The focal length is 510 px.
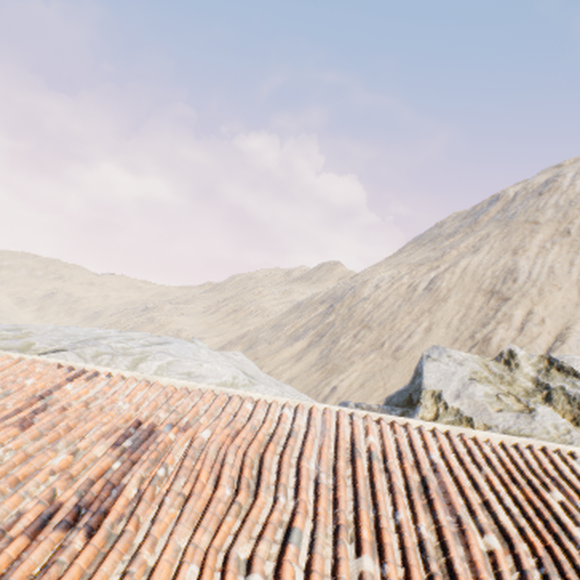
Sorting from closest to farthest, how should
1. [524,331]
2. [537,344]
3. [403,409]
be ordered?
1. [403,409]
2. [537,344]
3. [524,331]

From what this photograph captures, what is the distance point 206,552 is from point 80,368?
424 cm

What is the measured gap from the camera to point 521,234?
56342 mm

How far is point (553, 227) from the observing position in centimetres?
5468

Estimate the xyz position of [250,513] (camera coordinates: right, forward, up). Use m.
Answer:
(-0.34, 4.34, -1.95)

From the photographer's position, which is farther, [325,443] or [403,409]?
[403,409]

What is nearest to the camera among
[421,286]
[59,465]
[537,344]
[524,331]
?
[59,465]

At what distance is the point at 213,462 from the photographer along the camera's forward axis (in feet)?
17.0

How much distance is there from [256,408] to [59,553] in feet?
11.0

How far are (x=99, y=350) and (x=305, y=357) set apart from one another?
34.4m

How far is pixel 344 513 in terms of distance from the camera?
4575 mm

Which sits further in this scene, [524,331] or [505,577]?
[524,331]

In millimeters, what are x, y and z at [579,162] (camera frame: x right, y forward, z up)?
(41307, 73570, 17937)

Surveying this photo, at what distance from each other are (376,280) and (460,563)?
198 ft

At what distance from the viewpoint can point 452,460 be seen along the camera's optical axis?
5994 millimetres

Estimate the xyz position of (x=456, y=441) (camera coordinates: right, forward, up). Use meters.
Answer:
(2.18, 6.56, -2.01)

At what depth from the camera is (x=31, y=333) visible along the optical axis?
2008 cm

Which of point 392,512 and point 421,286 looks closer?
point 392,512

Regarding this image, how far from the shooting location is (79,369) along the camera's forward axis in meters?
7.17

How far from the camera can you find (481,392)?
14.8 metres

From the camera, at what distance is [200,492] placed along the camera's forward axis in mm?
4574

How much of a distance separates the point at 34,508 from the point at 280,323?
66.0 m

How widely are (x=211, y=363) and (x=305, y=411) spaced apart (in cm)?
1392
